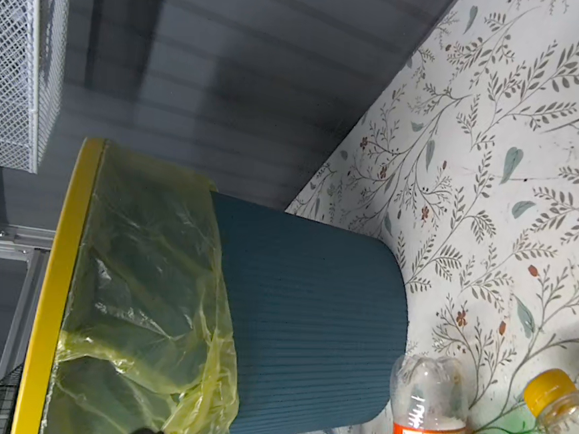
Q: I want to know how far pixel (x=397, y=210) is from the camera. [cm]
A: 49.9
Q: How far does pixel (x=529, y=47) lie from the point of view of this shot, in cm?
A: 34.2
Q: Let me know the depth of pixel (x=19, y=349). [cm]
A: 88.5
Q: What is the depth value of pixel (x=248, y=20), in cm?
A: 53.5
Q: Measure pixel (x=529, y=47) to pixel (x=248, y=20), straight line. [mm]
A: 321
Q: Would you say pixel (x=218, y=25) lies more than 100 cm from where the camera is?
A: Nope.
